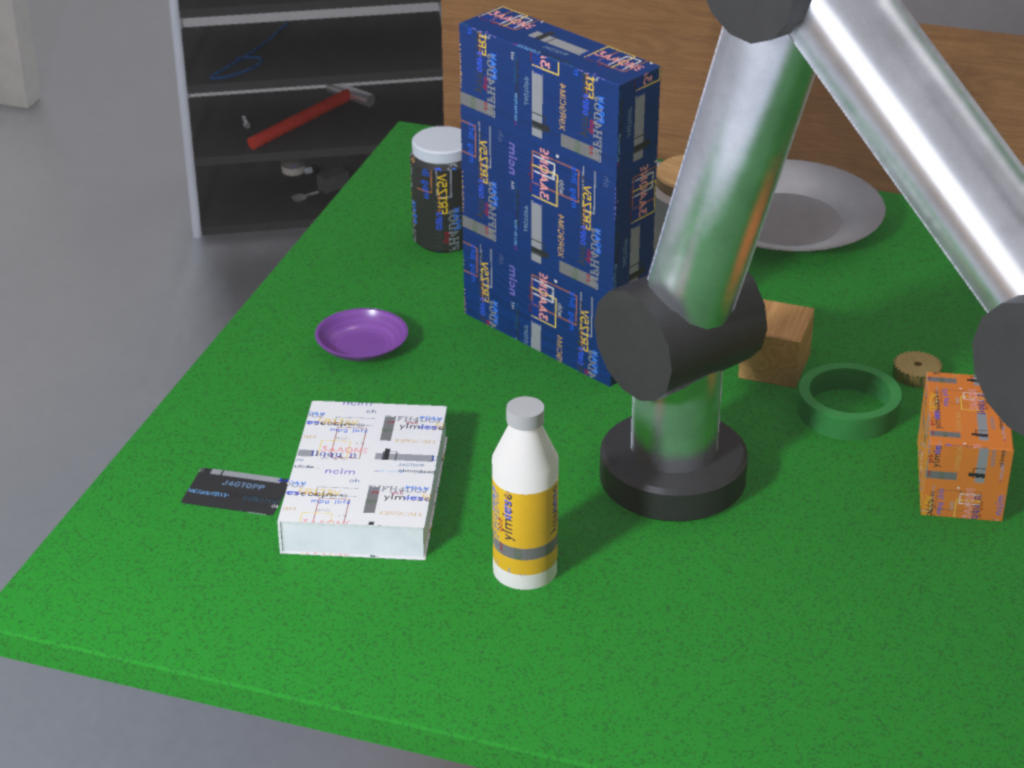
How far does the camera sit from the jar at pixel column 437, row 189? The camera is 2.1 metres from the jar at pixel column 437, row 189.
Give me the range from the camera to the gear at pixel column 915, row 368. The camera is 1.9 metres from the gear at pixel column 915, row 368.
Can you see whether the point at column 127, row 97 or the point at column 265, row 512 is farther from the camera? The point at column 127, row 97 is further.
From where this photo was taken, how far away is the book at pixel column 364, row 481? Maybe 1.7 metres.
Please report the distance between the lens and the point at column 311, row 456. I'd estimate 1.8 metres.
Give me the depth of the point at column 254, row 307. It's 2.0 metres away.
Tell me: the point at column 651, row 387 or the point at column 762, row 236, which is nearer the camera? The point at column 651, row 387 is closer to the camera.
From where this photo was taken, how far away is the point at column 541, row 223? Estimated at 1.9 metres.
